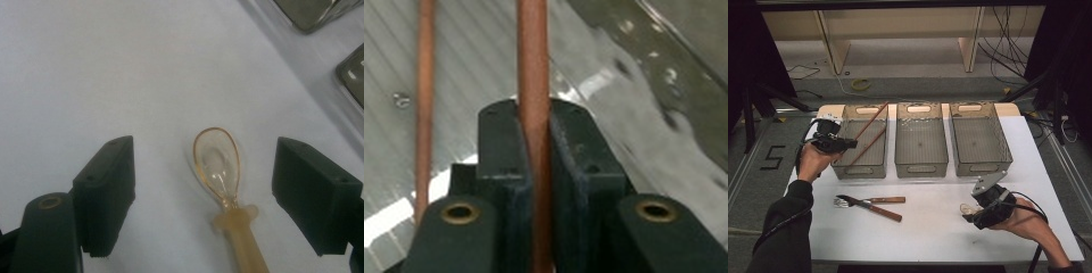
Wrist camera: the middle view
- How far from the camera would you say the surface at x=408, y=44 is?
- 8.8 inches
- In terms of depth, which comes first from the camera: the surface at x=520, y=123 or the surface at x=435, y=30?
- the surface at x=520, y=123
- What's the camera depth reading for the surface at x=599, y=248?
- 3.2 inches
- Are the camera and the surface at x=697, y=265 less than 5 inches apart?
- yes
- Work out how far the surface at x=399, y=215 is from the camera's viewpoint.
- 7.6 inches
- Estimate the distance from the camera to the surface at x=677, y=224.
- 2.8 inches
- Please estimate how far the surface at x=435, y=30 lies from the surface at x=399, y=215.
- 3.8 inches
